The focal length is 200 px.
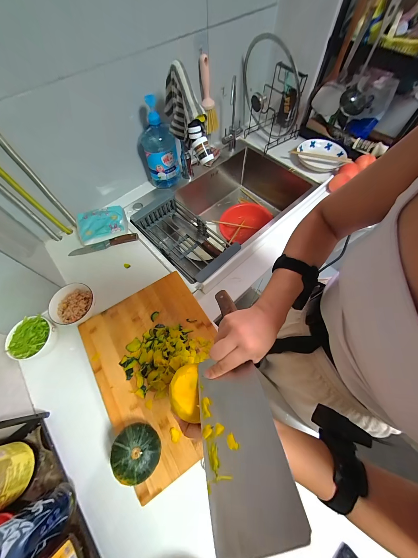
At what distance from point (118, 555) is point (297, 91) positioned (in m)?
1.396

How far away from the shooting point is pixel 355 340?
0.872 feet

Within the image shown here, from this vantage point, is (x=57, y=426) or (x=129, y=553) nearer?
(x=129, y=553)

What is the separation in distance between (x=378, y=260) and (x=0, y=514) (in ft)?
2.346

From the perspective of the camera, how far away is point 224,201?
3.340ft

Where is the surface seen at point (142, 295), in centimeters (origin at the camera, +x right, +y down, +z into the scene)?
(-19.2, 4.6, 58.2)

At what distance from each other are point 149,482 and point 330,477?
353 mm

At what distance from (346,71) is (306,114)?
0.156 metres

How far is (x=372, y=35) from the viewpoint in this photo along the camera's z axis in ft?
2.059

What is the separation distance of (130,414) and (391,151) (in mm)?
630

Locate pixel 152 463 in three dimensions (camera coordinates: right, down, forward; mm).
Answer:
(-104, 341, 376)

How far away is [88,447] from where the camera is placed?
481mm

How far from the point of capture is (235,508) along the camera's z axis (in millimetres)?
183

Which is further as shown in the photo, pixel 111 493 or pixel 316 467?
pixel 111 493

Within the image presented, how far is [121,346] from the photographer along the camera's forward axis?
518mm

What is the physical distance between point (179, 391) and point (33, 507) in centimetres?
32.8

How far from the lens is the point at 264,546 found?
159mm

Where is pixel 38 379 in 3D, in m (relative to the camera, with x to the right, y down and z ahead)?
(-0.453, 0.267, 0.540)

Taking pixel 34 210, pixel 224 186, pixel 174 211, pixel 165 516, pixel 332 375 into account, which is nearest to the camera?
pixel 332 375

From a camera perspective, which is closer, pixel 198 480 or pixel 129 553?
pixel 129 553

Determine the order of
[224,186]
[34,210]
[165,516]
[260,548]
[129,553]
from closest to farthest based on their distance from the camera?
[260,548] < [129,553] < [165,516] < [34,210] < [224,186]

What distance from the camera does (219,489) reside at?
7.83 inches

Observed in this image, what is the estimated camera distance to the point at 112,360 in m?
0.504
